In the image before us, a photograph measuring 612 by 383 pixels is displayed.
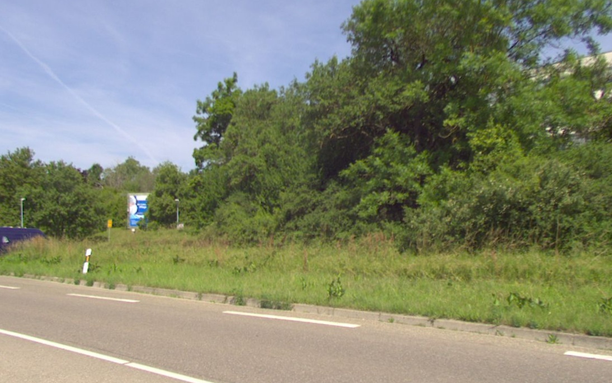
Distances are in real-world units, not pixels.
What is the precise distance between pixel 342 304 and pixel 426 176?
13.2 metres

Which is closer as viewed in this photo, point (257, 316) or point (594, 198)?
point (257, 316)

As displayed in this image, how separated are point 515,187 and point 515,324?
8.96m

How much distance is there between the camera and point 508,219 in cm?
1656

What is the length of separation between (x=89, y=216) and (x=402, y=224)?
5643 cm

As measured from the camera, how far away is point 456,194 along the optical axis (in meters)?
20.2

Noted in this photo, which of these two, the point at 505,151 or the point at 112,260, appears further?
the point at 112,260

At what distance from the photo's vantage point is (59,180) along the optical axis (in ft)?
219

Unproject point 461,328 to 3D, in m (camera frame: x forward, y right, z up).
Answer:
(8.51, 2.32, -2.01)

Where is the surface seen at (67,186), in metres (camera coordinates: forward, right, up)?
(67.96, -29.85, 0.70)

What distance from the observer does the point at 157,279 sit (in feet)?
55.0

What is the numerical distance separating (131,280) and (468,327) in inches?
409

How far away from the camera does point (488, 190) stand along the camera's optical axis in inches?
665

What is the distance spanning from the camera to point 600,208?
51.1 ft

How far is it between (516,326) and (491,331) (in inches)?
13.4

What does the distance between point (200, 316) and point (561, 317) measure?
600 centimetres

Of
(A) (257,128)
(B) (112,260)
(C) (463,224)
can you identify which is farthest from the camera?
(A) (257,128)

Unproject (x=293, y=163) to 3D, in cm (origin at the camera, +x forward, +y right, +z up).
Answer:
(2950, -66, 141)

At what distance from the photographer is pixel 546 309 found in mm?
8567

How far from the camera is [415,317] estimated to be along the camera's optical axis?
9189 mm

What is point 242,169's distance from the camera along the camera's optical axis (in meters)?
30.7

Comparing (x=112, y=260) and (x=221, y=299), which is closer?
(x=221, y=299)

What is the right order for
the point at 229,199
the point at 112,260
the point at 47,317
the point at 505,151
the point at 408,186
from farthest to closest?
the point at 229,199 → the point at 112,260 → the point at 408,186 → the point at 505,151 → the point at 47,317
